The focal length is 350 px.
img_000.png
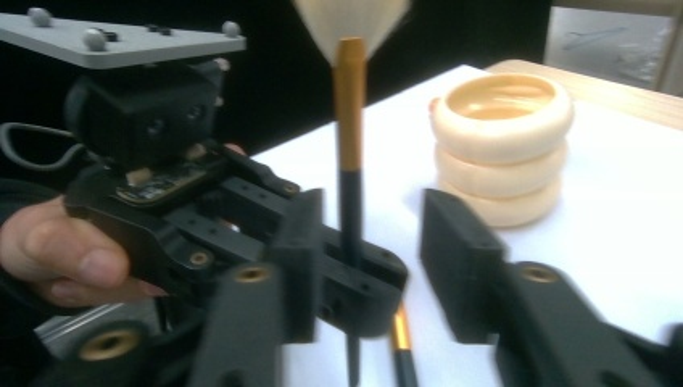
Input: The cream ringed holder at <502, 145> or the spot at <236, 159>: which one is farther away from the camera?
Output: the cream ringed holder at <502, 145>
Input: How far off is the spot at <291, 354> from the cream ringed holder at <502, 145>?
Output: 20.8 cm
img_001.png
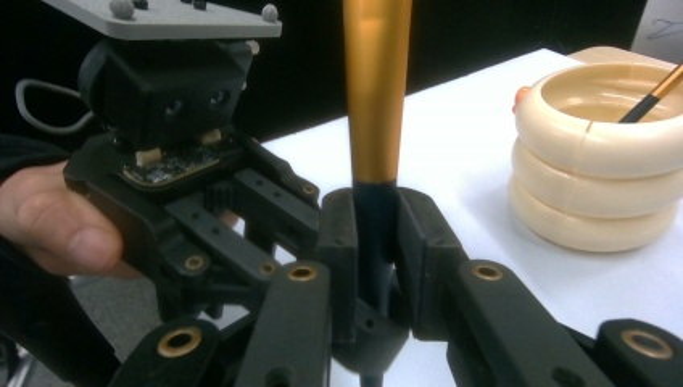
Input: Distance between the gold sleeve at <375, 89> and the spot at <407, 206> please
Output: 2.8 cm
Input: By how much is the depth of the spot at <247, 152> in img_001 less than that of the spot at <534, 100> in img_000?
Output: 12.7 cm
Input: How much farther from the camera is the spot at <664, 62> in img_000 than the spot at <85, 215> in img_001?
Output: 120.1 cm
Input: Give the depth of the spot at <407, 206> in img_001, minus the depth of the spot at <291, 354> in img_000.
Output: -16.7 cm
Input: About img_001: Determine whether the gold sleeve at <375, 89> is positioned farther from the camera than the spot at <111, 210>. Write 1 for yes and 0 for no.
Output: 0
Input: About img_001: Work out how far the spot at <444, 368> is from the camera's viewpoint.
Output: 20.4 cm
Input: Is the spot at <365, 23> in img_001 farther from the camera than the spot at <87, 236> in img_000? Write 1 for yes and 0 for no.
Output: 0
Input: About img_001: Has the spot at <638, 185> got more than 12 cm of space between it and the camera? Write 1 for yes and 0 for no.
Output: 1
